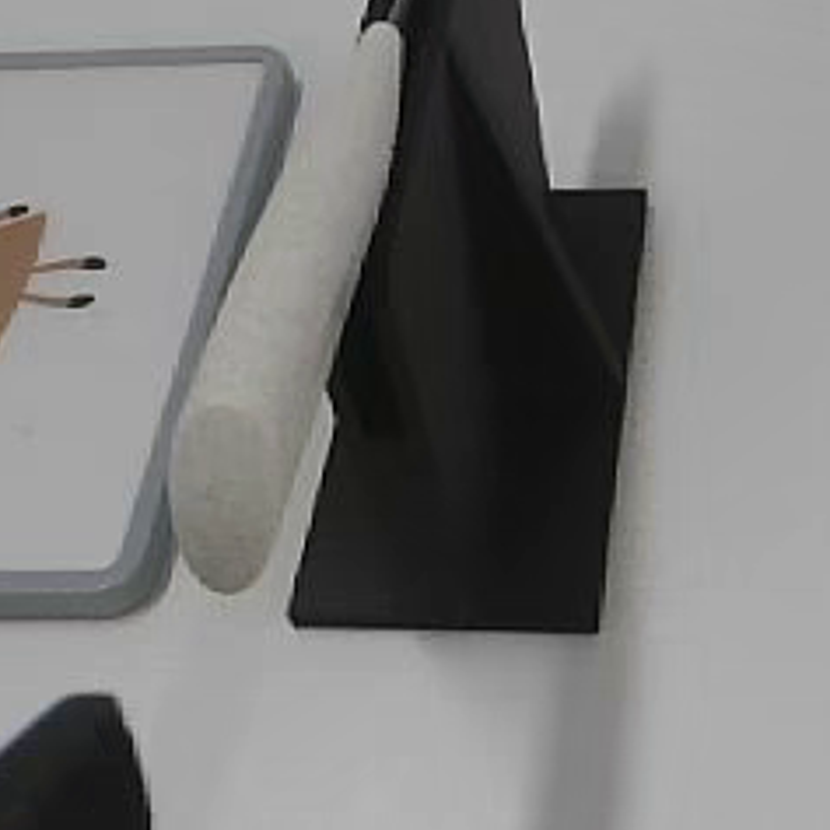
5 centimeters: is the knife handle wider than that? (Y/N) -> N
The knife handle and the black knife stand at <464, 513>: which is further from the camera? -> black knife stand
